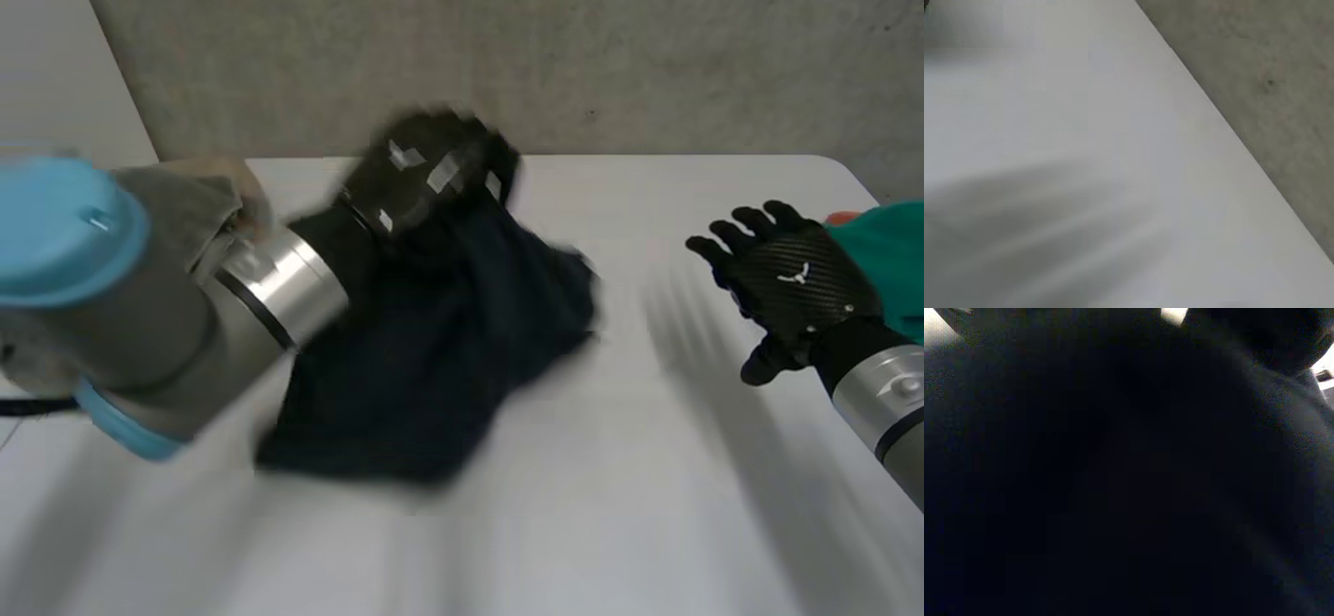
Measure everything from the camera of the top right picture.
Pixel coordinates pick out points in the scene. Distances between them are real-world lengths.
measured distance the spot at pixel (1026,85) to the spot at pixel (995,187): 10.6 cm
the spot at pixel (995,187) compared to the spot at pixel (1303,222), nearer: the spot at pixel (995,187)
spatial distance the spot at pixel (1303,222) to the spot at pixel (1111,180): 37.4 cm
